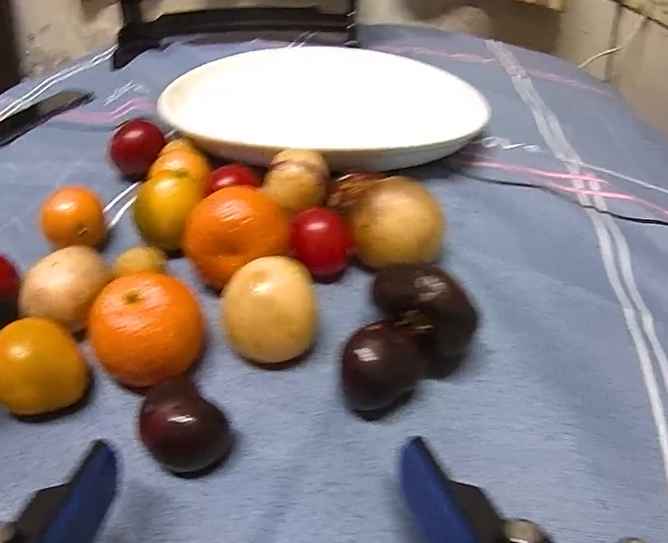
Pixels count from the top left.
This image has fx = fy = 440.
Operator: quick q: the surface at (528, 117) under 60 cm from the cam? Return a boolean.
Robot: true
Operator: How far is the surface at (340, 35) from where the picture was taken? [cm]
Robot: ~63.4 cm
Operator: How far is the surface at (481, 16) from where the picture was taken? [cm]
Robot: ~101.4 cm
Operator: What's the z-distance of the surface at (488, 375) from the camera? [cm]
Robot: ~16.2 cm
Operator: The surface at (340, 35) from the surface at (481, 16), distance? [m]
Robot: ~0.644 m
